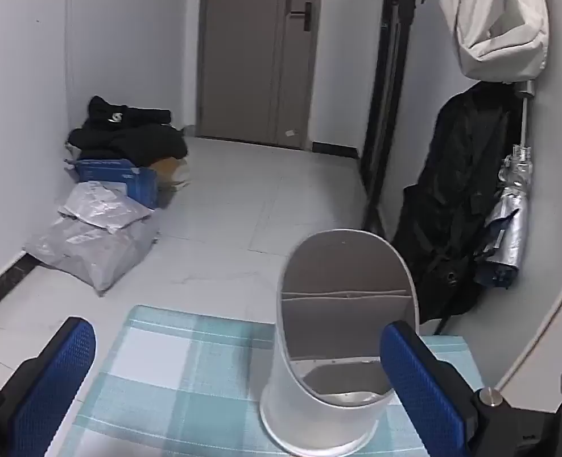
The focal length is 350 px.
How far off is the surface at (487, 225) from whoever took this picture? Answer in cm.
48.2
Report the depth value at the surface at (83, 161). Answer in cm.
114.7
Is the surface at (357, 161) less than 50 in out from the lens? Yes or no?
no
